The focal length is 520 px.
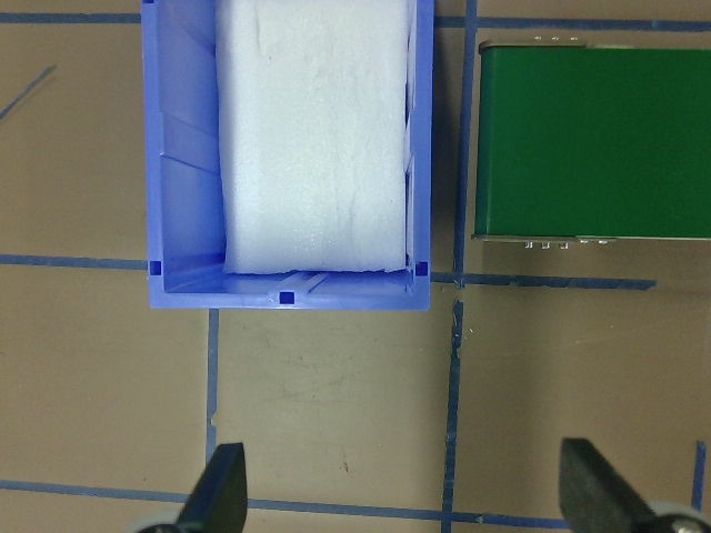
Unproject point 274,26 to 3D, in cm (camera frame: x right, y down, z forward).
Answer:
(-7.4, -21.4, 45.5)

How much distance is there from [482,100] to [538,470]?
35.2 centimetres

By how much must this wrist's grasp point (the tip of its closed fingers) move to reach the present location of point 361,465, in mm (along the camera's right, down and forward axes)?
(-9, 139, 352)

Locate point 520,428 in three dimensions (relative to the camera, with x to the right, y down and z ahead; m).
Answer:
(0.157, 0.155, 0.500)

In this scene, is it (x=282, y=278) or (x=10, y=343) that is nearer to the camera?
(x=282, y=278)

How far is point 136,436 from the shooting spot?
52.4 cm

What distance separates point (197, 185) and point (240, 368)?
189mm

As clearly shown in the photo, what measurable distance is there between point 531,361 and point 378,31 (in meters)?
0.34

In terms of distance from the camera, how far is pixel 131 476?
0.53m

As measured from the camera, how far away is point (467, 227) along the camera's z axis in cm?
48.9

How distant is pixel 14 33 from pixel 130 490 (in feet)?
1.54

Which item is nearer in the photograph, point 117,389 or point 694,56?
point 694,56

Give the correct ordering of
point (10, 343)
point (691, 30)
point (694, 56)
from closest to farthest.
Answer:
1. point (694, 56)
2. point (691, 30)
3. point (10, 343)

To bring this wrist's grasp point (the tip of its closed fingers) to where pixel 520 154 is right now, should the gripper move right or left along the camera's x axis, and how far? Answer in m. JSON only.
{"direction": "right", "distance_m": 0.116}

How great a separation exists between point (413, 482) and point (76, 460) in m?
0.35

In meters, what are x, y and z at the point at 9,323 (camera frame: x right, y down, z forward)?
(-0.356, 0.056, 0.523)

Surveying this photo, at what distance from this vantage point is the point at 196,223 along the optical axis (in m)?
0.42

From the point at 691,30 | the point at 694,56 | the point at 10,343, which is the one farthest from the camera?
the point at 10,343

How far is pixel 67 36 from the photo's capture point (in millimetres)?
498

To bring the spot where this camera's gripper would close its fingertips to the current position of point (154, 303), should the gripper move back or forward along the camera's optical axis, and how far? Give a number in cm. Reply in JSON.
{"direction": "forward", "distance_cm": 20.4}

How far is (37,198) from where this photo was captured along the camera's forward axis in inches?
20.15

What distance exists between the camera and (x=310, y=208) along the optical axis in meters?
0.46

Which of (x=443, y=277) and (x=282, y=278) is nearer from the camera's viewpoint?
(x=282, y=278)

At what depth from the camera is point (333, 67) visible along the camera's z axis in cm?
45.4

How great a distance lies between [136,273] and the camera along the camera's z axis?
511 mm

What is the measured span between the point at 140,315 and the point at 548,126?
415 mm

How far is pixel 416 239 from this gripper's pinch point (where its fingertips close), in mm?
214
